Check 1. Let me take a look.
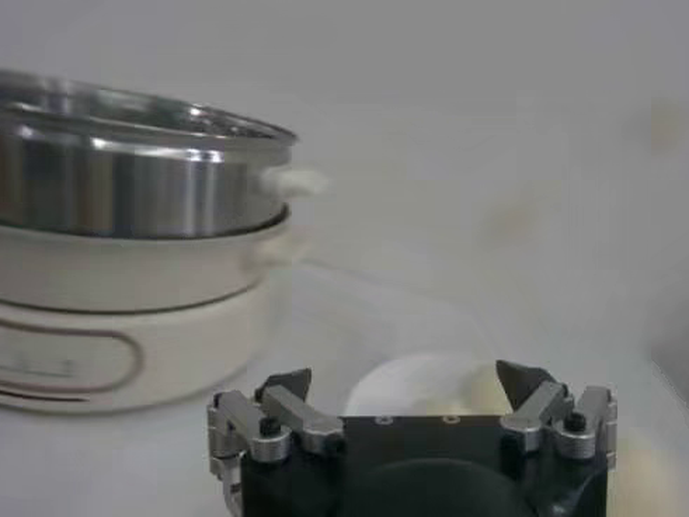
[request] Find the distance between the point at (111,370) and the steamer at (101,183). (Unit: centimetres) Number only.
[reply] 13.9
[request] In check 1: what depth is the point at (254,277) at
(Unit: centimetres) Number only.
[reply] 40.8
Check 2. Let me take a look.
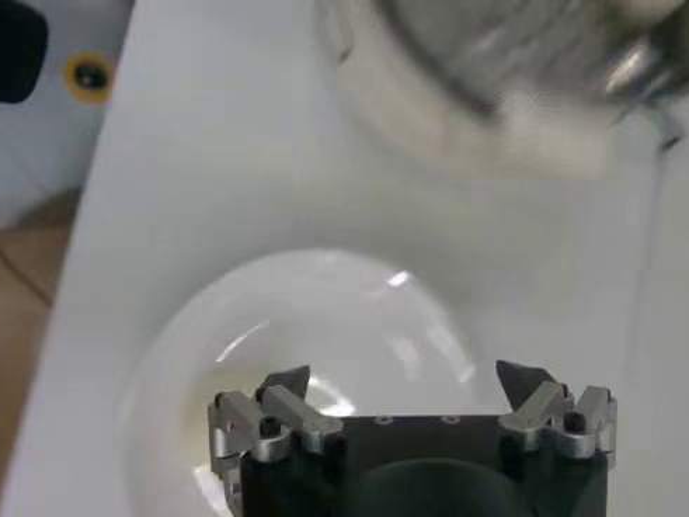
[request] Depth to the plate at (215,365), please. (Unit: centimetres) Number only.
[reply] 40.4
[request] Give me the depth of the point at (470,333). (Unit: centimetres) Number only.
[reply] 47.3
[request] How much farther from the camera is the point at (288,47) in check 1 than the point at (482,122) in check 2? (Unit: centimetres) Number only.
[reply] 37.5
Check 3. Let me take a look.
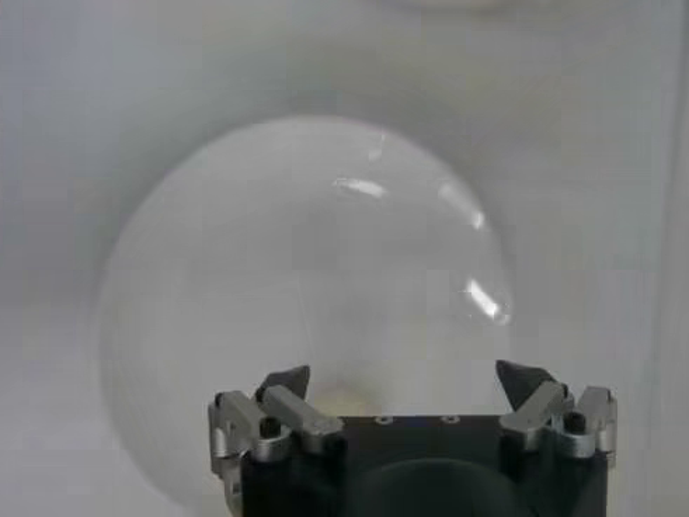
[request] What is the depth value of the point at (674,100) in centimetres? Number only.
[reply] 45.6
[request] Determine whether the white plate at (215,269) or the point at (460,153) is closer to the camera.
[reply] white plate at (215,269)
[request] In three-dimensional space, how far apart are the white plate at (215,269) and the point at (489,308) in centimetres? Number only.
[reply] 22.9
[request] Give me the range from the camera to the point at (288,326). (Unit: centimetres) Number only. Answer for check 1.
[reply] 56.1
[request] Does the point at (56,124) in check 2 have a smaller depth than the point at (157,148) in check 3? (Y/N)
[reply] N.
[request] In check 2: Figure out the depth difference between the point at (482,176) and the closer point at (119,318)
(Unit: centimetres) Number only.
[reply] 9.0
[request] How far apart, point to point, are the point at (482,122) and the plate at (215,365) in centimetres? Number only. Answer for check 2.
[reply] 29.0
